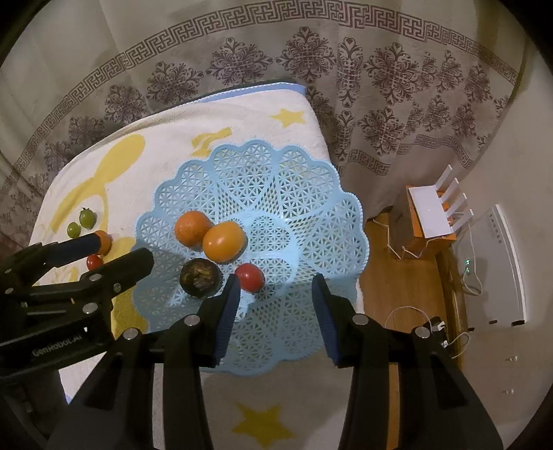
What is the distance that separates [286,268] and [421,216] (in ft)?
2.387

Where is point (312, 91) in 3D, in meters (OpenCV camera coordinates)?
(0.093, -0.326, 0.431)

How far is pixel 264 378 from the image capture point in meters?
0.161

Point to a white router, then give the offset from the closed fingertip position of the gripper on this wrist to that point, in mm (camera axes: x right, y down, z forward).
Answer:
(432, 211), offset (618, -96, 534)

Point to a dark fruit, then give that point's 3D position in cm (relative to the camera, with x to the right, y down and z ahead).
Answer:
(200, 277), at (-6.8, 4.6, 18.4)

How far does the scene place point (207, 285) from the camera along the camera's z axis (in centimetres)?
18.5

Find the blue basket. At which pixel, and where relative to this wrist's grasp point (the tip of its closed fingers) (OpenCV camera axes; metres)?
[294, 194], offset (0.020, -0.070, 0.090)

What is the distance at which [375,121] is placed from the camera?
0.423 m

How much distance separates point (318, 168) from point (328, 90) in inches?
14.01

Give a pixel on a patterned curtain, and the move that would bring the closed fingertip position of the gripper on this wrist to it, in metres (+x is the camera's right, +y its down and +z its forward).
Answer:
[380,87], offset (0.226, -0.335, 0.212)

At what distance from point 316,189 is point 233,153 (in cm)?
9.7

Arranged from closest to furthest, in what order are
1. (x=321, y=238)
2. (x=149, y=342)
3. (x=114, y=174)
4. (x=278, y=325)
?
1. (x=149, y=342)
2. (x=278, y=325)
3. (x=321, y=238)
4. (x=114, y=174)

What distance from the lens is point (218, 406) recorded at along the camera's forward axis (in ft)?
0.493

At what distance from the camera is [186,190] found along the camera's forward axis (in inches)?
8.65

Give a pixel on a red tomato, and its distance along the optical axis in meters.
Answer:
[250,276], 0.182 meters

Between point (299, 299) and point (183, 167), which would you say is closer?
point (299, 299)

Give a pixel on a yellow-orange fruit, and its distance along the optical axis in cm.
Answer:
(223, 241), 19.2 cm

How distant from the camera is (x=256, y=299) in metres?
0.195

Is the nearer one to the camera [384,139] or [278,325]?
[278,325]

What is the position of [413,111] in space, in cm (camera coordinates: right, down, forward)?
(36.9, -30.4, 41.1)

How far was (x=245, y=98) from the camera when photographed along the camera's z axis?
33.3 cm

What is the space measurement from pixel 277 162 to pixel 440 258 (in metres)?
1.006

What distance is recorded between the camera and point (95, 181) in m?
0.326
